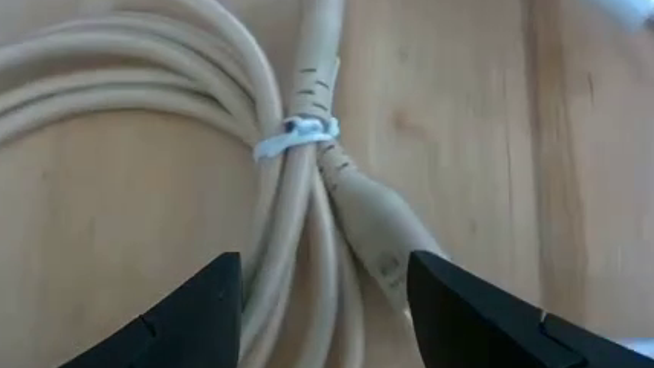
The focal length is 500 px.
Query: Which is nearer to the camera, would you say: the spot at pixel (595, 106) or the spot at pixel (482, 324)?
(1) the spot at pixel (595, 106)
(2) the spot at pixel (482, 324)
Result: 2
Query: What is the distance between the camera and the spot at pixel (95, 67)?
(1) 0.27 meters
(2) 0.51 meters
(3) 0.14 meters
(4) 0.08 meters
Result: 3
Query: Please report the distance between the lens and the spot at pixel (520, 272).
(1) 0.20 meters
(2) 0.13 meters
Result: 2
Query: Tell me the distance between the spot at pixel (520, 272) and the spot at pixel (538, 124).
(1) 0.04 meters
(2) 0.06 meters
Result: 1
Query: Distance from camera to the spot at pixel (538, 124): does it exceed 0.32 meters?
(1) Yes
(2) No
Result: 2
